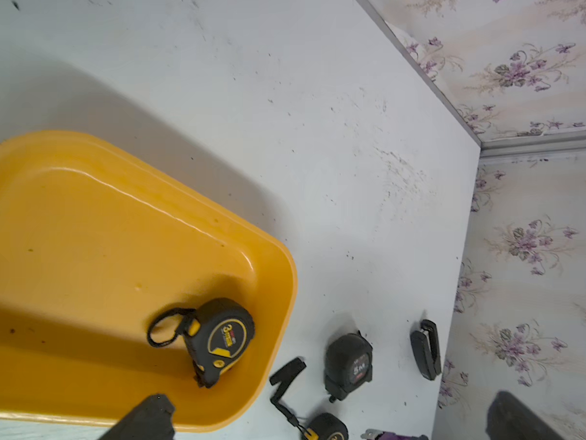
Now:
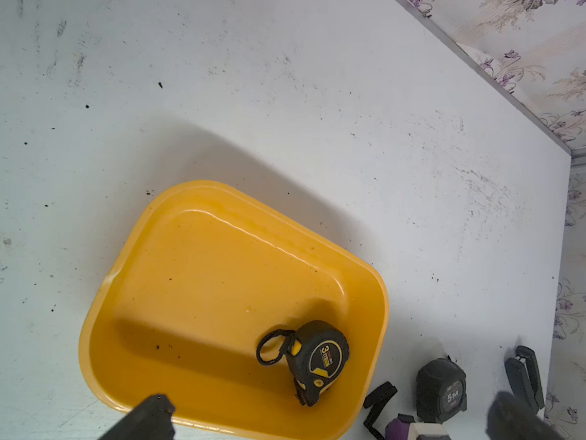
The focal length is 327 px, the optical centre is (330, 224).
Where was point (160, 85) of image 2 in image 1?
[16, 6]
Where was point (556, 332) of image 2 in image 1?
[456, 307]
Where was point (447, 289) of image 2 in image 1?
[362, 267]
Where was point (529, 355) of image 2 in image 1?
[431, 328]
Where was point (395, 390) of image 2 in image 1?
[304, 365]
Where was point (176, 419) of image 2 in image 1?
[29, 415]
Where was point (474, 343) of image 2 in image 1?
[383, 318]
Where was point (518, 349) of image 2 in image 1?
[423, 322]
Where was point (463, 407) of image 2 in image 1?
[369, 378]
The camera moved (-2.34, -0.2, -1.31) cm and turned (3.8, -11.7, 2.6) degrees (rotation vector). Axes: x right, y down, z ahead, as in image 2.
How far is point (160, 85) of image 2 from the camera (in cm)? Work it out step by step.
Same point in image 1: (16, 6)
Lens distortion: small, but non-square pixels can throw off triangulation
Depth by eye ~ 29.3 cm
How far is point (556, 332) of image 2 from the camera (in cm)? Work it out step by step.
Same point in image 1: (456, 307)
Lens distortion: small, but non-square pixels can throw off triangulation
Depth by eye ~ 71.8 cm
